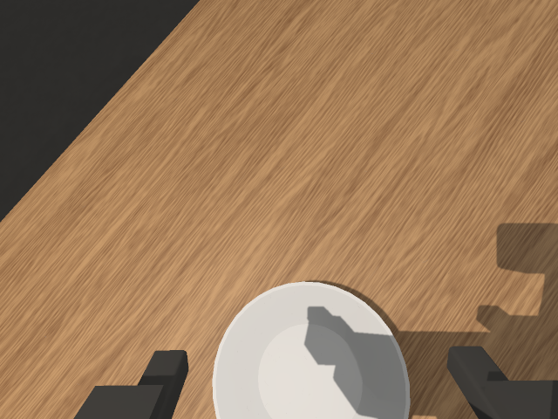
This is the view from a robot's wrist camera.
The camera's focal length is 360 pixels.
- What distance separates pixel (249, 154) from the plate seen at (309, 359)?
a: 21.1 cm
b: 81.1 cm
c: 41.4 cm
- a: 21.1 cm
- Looking at this photo, would you say the plate seen at (309, 359) is nearer to the camera than pixel (78, 267)?
a: No
b: Yes
- b: Yes
- Does pixel (85, 182) appear closer to the camera than pixel (99, 326) in this picture?
a: No
b: Yes
- a: No
- What is the depth value of pixel (330, 362)?
a: 30.6 cm
b: 58.3 cm
- a: 30.6 cm
- whats closer to the camera pixel (64, 55) or pixel (393, 26)
a: pixel (393, 26)
b: pixel (64, 55)
- a: pixel (393, 26)
- How much is the distance from pixel (99, 326) to pixel (64, 55)?
a: 41.9 cm
b: 188.1 cm
c: 88.8 cm
d: 19.8 cm
- b: 188.1 cm
- Checking: how far is pixel (249, 154) from my camera right now?
a: 20.6 cm
b: 39.0 cm
- b: 39.0 cm
